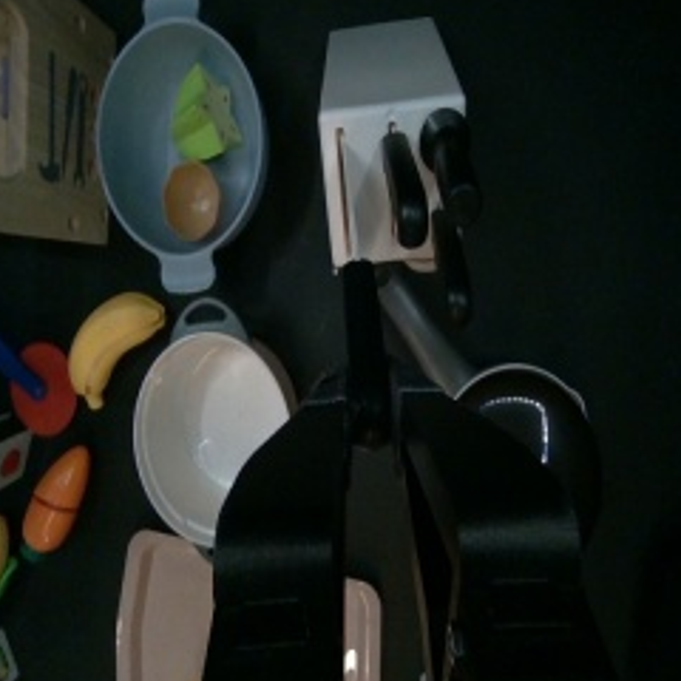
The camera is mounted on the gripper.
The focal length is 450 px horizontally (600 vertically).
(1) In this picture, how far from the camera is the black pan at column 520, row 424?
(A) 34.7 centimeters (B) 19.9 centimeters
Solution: (A)
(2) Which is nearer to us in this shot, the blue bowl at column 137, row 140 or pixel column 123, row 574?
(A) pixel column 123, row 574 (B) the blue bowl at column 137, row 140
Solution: (B)
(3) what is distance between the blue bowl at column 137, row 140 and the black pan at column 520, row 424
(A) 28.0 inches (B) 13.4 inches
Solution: (B)
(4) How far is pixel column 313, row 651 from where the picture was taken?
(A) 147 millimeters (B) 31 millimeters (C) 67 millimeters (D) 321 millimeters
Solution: (C)
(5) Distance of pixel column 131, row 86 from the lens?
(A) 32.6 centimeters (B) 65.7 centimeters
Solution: (A)
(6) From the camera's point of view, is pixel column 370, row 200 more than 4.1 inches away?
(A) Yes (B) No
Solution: (A)
